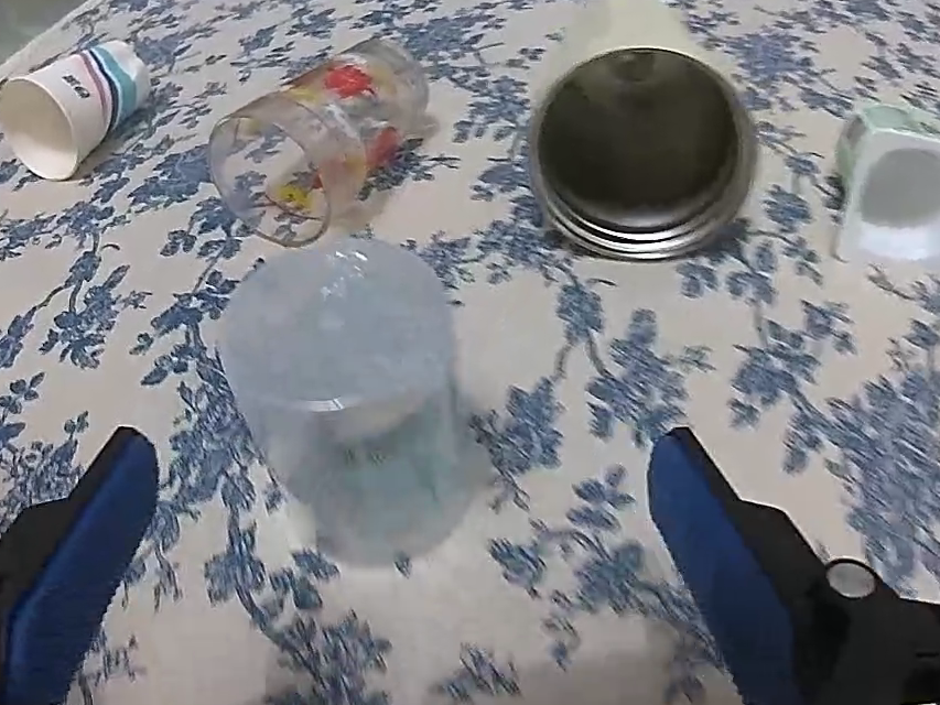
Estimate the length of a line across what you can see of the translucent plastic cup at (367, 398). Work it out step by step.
Real size ≈ 4.8 cm
Edges: (250, 430), (453, 376)
Size in the image = √((453 − 250)² + (430 − 376)²) = 210 px
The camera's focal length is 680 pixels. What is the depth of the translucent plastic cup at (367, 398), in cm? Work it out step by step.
Distance from the camera = focal length × real size / size in the image = 680 × 4.8 / 210 = 15.5 cm
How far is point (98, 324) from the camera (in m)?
0.278
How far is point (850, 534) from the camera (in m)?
0.165
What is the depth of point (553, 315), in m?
0.252
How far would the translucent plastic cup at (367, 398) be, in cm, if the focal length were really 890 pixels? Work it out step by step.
Distance from the camera = focal length × real size / size in the image = 890 × 4.8 / 210 = 20.3 cm
